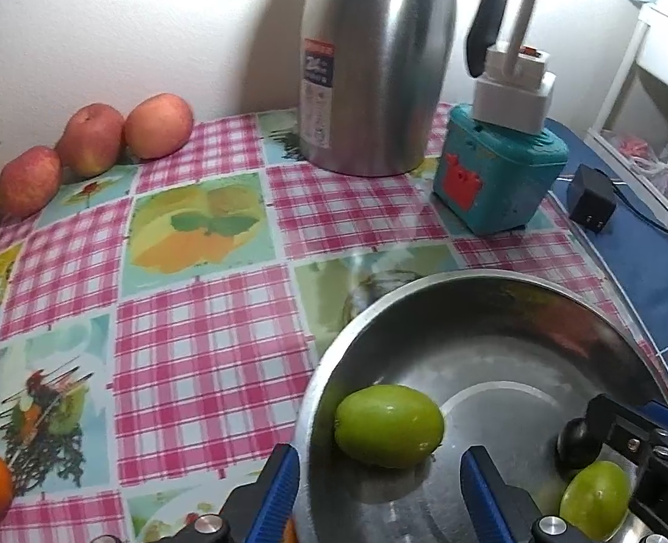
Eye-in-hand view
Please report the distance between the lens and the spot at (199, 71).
Approximately 36.1 cm
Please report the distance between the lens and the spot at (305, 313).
Approximately 22.8 cm
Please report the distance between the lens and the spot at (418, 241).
Approximately 27.4 cm
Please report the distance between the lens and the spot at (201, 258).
Approximately 25.6 cm
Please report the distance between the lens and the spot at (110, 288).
Approximately 23.9 cm
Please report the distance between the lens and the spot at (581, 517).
Approximately 12.1 cm
